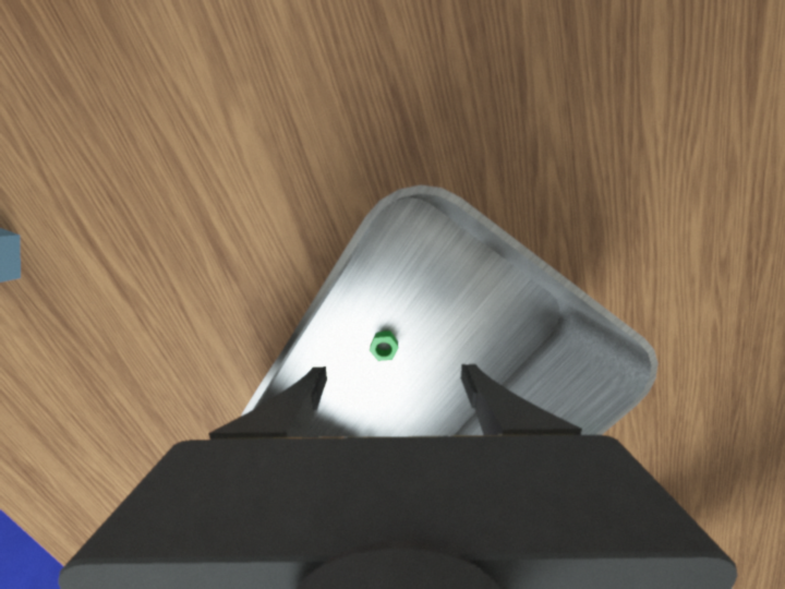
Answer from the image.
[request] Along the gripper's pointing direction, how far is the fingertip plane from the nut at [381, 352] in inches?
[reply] 1.9 inches
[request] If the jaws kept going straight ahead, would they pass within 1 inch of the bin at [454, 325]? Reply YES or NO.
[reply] NO
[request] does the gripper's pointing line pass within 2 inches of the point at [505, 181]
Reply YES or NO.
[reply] NO
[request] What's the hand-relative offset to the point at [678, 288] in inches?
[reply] 7.9 inches to the right, then 1.2 inches up, then 2.1 inches forward
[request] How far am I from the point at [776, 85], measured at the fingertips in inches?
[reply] 10.6 inches
